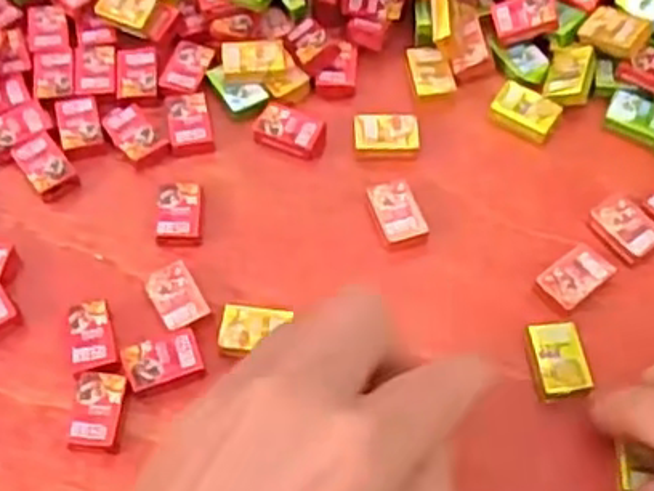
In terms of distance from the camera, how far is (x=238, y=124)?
370mm

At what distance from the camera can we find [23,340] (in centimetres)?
32.5

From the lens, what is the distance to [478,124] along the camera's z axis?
1.221 ft

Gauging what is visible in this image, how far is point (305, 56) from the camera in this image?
373 millimetres

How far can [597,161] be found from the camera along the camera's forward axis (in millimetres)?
360

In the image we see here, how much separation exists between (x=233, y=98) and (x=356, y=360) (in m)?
0.16

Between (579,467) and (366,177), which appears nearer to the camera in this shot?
(579,467)

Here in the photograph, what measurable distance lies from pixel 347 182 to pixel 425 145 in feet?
0.12

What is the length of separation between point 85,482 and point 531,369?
15.5 centimetres

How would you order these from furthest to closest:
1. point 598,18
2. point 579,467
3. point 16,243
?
point 598,18 > point 16,243 > point 579,467

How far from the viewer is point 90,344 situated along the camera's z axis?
0.31 m

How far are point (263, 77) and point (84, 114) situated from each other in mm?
73

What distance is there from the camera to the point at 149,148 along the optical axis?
35.7cm

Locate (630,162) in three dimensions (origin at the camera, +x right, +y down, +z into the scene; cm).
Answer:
(11.9, -3.2, 35.8)

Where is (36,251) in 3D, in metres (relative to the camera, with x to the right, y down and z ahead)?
(-0.109, 0.002, 0.339)

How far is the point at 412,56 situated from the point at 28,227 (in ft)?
0.56

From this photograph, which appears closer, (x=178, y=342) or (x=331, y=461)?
(x=331, y=461)

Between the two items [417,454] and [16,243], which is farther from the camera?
[16,243]

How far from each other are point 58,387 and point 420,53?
19.7 centimetres

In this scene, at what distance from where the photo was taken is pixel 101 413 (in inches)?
11.89

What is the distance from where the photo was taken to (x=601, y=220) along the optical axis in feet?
1.13

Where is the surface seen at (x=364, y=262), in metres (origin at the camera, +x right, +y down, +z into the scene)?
(0.014, 0.006, 0.342)

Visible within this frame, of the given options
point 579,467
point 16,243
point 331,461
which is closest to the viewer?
point 331,461
